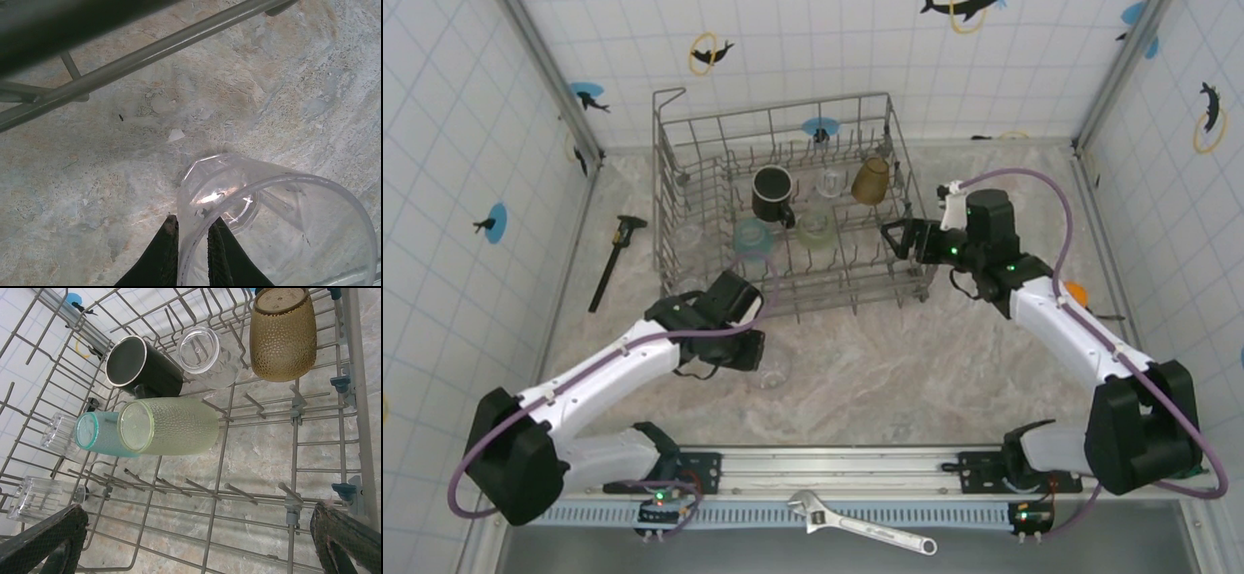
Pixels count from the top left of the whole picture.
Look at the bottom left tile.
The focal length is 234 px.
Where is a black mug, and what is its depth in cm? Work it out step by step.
Location: (146, 365)
Opposite edges: (130, 393), (159, 352)
Size in the image = sqrt((159 - 130)^2 + (393 - 352)^2) = 50 px
Real size: about 7.4 cm
Depth = focal length * real size / size in the image = 234 * 7.4 / 50 = 34.6 cm
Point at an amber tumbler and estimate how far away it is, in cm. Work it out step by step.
Location: (282, 333)
Opposite edges: (249, 334), (316, 334)
Size in the image = 316 - 249 = 67 px
Real size: about 6.5 cm
Depth = focal length * real size / size in the image = 234 * 6.5 / 67 = 22.7 cm
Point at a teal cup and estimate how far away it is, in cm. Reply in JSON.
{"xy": [95, 434], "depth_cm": 32.2}
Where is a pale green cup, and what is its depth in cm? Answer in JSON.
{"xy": [172, 426], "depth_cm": 25.4}
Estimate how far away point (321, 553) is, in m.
0.086
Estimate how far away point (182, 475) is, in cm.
36.4
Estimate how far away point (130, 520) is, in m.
0.386
